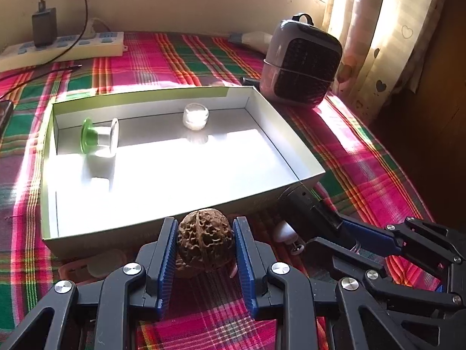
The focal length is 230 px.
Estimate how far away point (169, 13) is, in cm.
44.6
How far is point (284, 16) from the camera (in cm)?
52.2
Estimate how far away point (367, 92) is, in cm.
73.3
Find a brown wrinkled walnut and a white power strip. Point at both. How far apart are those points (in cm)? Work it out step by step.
Brown wrinkled walnut: pixel (206, 239), depth: about 10.3 cm
White power strip: pixel (21, 55), depth: about 27.6 cm
Difference across the image: about 39.0 cm
Depth difference = 27.6 - 10.3 = 17.3 cm
Straight-line distance = sqrt(difference across the image^2 + depth difference^2) = sqrt(39.0^2 + 17.3^2) = 42.7 cm
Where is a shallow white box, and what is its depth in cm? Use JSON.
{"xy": [235, 166], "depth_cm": 23.2}
